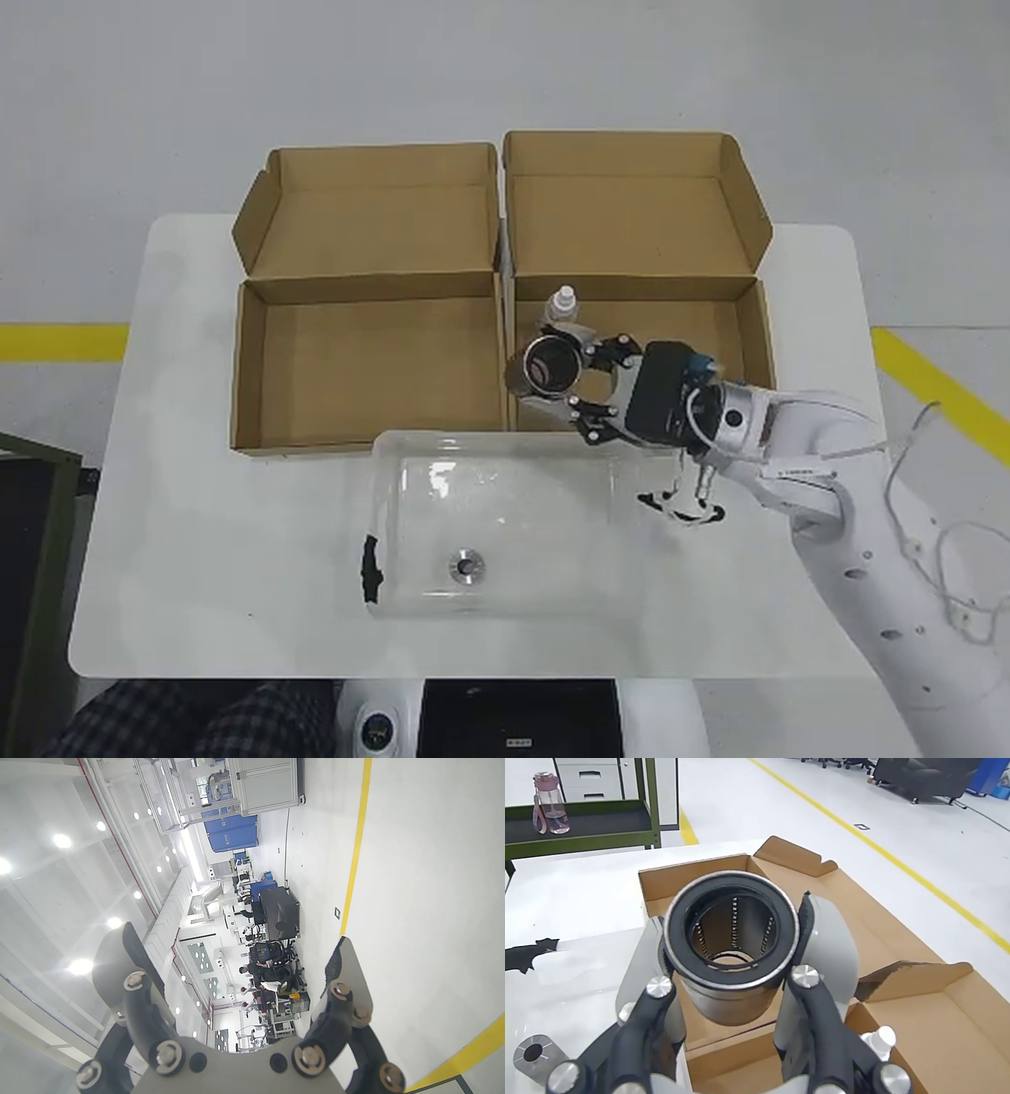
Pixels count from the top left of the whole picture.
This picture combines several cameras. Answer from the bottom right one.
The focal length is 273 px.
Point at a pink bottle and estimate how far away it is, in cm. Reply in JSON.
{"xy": [550, 811], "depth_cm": 100.2}
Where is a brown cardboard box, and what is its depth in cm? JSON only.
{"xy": [957, 1061], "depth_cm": 29.6}
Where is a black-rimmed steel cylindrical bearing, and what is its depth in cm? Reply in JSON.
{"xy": [730, 997], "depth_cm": 9.9}
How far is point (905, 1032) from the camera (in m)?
0.301
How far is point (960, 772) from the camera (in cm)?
318.1
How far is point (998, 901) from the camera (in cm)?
180.7
